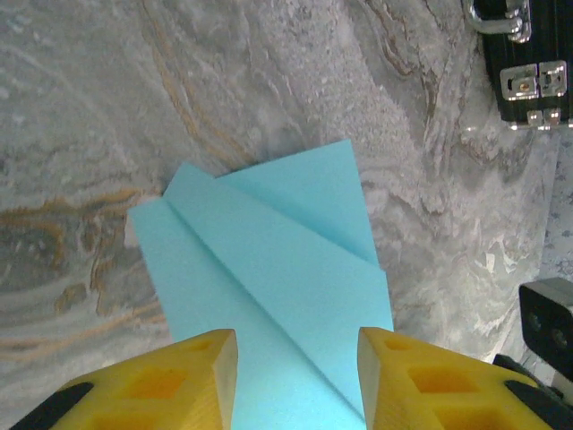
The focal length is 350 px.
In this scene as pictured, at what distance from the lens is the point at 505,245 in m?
0.400

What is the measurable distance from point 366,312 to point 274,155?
8.1 cm

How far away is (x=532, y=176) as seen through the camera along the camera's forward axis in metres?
0.429

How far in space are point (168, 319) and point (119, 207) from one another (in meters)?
0.046

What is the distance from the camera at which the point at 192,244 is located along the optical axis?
0.133 metres

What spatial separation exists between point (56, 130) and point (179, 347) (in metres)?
0.071

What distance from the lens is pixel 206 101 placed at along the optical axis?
0.129 metres

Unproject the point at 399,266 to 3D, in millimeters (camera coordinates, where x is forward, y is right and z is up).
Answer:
(242, 75, -35)

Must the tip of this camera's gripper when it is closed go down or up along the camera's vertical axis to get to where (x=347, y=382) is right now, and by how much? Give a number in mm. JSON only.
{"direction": "down", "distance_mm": 45}

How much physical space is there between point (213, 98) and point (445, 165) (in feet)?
0.653

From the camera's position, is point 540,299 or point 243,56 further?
point 540,299

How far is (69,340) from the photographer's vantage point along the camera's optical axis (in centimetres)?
11.0

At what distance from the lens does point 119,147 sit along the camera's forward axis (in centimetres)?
11.1

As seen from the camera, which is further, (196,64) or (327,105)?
(327,105)

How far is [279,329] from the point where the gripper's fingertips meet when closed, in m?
0.060

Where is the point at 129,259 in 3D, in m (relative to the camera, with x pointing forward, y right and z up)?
(0.119, -0.055, -0.015)

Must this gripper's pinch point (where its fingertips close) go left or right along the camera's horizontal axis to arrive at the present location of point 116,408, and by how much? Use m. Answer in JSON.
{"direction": "left", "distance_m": 0.031}

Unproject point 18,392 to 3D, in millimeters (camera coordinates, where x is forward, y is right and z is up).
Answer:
(103, -80, -52)

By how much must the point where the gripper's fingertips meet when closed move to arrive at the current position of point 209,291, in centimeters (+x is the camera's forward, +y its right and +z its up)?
(4.6, -3.4, 0.5)

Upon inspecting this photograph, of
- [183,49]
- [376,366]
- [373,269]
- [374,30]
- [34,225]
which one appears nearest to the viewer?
[376,366]

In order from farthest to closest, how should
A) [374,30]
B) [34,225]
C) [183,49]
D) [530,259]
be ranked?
[530,259] > [374,30] > [183,49] > [34,225]

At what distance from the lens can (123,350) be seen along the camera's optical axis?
122 mm

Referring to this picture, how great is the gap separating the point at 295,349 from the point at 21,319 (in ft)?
0.332

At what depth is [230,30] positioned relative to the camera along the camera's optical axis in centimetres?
13.1

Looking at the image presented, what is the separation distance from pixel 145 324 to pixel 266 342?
0.051 meters

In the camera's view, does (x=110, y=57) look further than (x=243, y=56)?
No

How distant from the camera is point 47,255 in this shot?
10.2 cm
